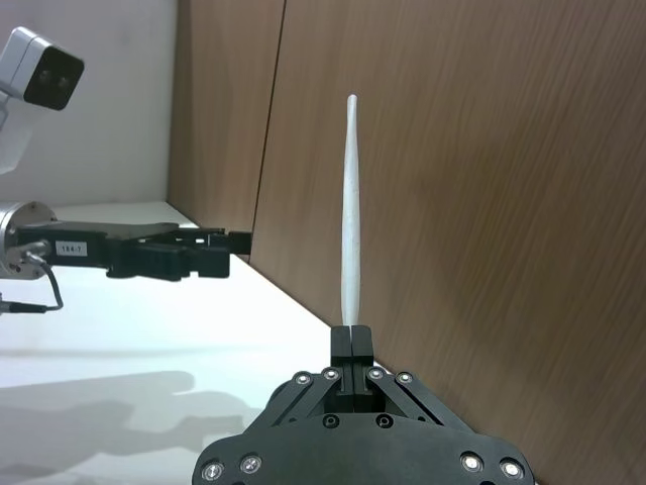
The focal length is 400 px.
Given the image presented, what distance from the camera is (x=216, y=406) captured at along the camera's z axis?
16.81 inches

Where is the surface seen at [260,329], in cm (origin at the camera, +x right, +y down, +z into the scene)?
(-9.2, 12.5, 57.1)

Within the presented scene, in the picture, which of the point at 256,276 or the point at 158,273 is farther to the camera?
the point at 256,276

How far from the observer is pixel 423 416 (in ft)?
0.39

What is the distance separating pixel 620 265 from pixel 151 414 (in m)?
0.46

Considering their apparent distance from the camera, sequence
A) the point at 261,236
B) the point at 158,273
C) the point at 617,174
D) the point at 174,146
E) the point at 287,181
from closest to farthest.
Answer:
1. the point at 158,273
2. the point at 617,174
3. the point at 287,181
4. the point at 261,236
5. the point at 174,146

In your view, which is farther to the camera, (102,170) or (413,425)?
(102,170)

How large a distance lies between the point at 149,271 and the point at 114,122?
2.361ft

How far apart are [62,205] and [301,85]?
59.7 cm

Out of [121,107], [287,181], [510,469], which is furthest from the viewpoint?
[121,107]

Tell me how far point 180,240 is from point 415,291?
30.1 cm

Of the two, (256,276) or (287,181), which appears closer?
(287,181)

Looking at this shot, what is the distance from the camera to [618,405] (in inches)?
13.96

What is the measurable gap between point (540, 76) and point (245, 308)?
0.48 m

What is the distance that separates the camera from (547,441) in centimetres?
40.3

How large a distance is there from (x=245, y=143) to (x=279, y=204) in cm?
13.6

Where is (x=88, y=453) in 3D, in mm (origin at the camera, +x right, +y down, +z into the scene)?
(-212, 189, 352)

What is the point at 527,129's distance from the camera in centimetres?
37.7

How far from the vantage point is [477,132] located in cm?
41.1

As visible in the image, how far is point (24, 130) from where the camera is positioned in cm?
28.1

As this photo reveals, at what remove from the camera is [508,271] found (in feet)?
1.34

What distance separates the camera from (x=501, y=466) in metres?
0.09

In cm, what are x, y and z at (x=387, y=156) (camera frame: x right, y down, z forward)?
(7.8, -10.8, 49.7)
